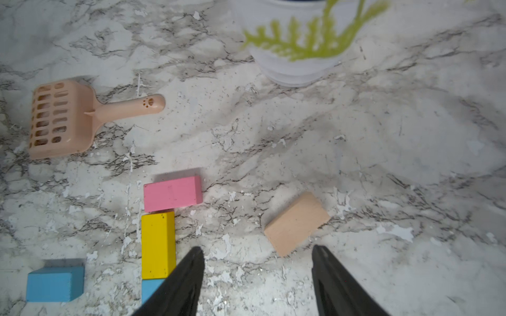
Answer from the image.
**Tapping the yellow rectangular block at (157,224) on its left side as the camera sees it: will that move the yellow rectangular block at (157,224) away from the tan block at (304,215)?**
no

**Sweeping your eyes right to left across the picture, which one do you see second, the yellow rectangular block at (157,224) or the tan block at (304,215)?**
the yellow rectangular block

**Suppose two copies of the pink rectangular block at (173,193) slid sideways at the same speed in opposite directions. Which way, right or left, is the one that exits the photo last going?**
right

